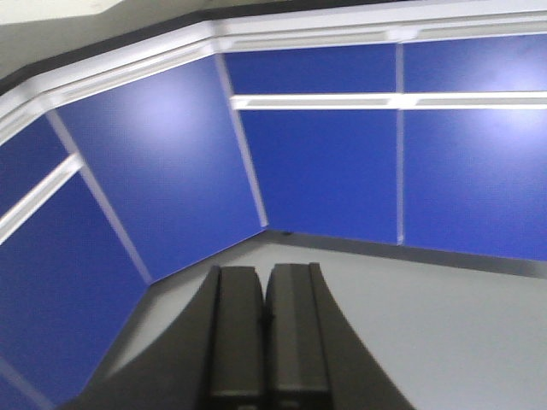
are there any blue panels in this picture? yes, there are several blue panels.
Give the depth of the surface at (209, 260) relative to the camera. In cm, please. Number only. 129.9
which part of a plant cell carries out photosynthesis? the chloroplast
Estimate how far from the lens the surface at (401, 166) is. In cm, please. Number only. 98.2
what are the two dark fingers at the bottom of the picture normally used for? they're normally used for gripping and picking things up.
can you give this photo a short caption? a dark gripper points toward blue cabinet-like panels with silvery trim above a pale floor.
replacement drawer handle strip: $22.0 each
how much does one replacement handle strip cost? one replacement handle strip costs $22.0.
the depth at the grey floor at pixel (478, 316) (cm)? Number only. 105.8
